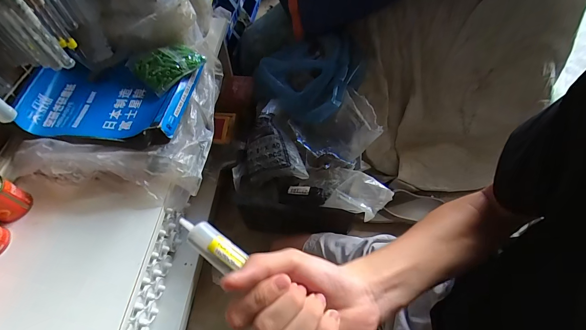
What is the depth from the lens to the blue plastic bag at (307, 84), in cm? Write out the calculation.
Opposite edges: (253, 77), (360, 77)
Real size parallel to the image plane: about 27.7 cm
Size in the image = 360 - 253 = 107 px
Focal length: about 300 px
Depth = focal length * real size / size in the image = 300 * 27.7 / 107 = 77.7 cm
